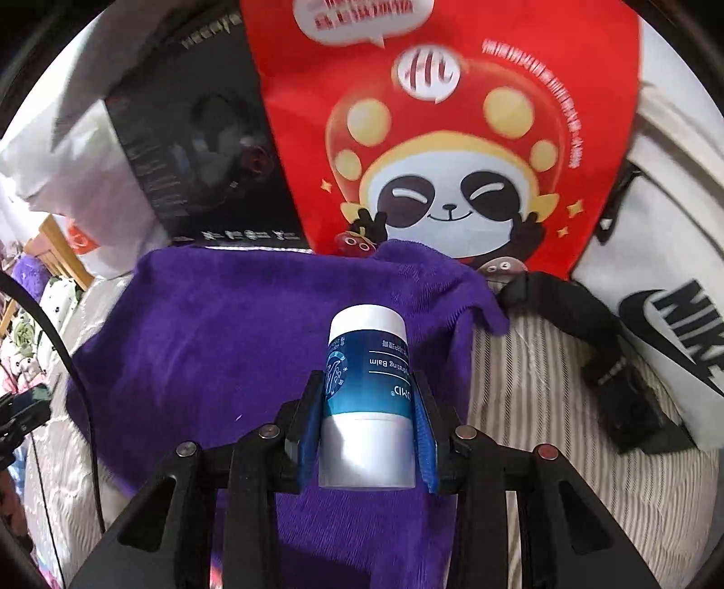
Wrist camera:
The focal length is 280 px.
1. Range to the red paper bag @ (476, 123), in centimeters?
11.9 centimeters
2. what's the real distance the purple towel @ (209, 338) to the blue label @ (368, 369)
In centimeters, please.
17.2 centimeters
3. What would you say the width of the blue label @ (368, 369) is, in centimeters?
3.1 centimeters
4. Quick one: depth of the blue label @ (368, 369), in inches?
3.7 inches
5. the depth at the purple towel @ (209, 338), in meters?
0.205 meters
